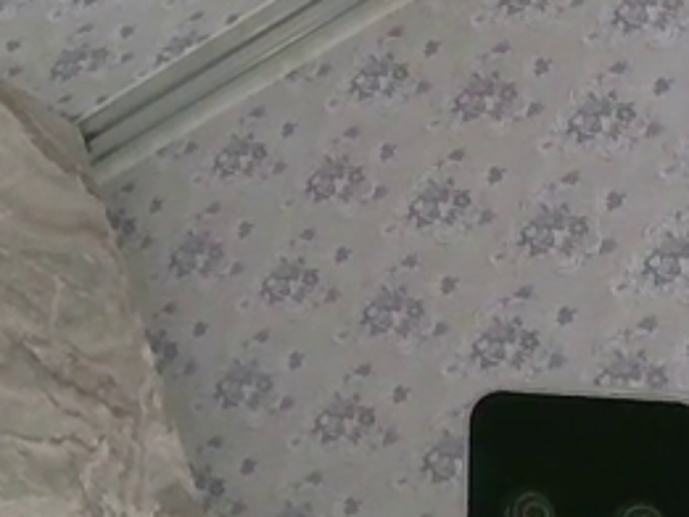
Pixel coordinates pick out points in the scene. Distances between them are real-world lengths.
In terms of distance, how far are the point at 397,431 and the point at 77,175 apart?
305 mm

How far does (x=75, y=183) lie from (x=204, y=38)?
0.536 feet

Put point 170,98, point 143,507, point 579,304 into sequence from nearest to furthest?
point 143,507 → point 579,304 → point 170,98

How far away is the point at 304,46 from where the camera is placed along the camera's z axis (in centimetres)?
83.5

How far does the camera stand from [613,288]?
717 mm

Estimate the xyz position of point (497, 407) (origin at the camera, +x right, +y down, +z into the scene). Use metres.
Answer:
(0.026, 0.025, 0.178)

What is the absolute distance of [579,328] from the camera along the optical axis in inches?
28.30

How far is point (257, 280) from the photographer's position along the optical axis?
81.3 centimetres

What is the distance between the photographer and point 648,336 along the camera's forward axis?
0.702 meters

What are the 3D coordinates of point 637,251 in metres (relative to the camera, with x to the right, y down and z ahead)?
(0.199, -0.005, 0.717)

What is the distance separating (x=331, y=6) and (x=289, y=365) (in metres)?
0.284

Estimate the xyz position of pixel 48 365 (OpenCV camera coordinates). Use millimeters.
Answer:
(-179, 65, 619)

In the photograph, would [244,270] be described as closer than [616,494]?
No

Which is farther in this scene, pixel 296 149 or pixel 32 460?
pixel 296 149

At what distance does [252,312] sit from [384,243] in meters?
0.118

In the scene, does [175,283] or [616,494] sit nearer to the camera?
[616,494]

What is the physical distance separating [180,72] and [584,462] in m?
0.719

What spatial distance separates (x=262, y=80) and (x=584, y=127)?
26.3 centimetres

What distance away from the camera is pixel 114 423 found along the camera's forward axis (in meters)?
0.656

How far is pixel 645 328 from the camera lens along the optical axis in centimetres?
70.3

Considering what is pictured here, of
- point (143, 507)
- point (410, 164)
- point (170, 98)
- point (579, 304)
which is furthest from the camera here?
point (170, 98)

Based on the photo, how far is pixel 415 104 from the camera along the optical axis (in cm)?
79.8

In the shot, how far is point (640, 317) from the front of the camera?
706 mm
